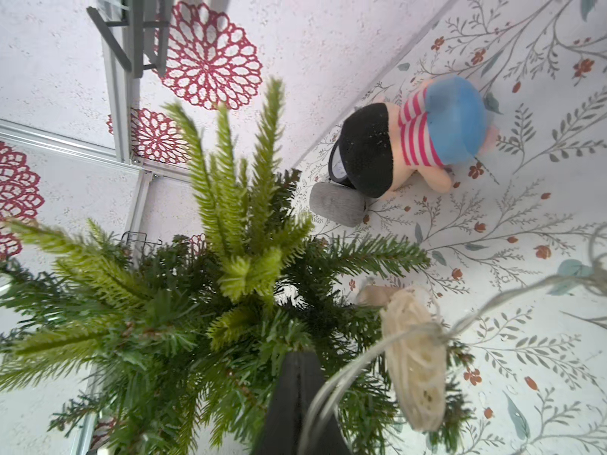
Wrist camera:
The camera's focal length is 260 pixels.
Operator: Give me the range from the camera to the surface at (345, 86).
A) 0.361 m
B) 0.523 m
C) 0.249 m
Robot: B) 0.523 m
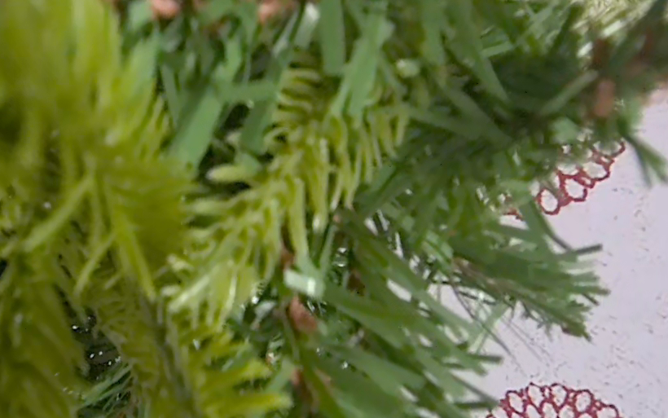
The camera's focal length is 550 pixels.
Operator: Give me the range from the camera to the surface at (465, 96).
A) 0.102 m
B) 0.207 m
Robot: A) 0.102 m
